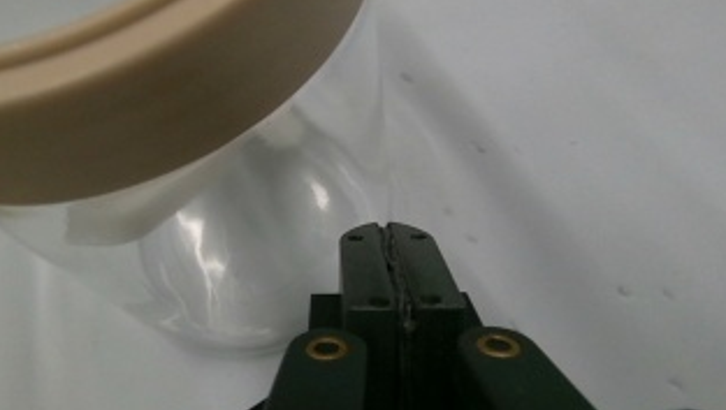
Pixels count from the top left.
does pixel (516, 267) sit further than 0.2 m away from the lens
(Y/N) N
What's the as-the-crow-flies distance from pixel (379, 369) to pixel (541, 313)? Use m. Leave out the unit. 0.064
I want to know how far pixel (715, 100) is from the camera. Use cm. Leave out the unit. 15.2
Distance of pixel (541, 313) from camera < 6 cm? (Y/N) N
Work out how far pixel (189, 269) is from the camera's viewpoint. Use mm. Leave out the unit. 128
